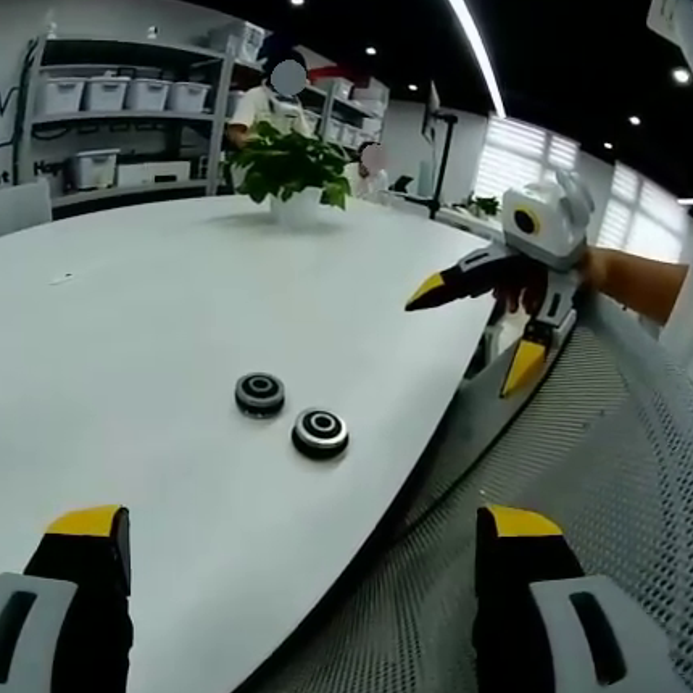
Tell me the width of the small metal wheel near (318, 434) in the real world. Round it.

0.04 metres.

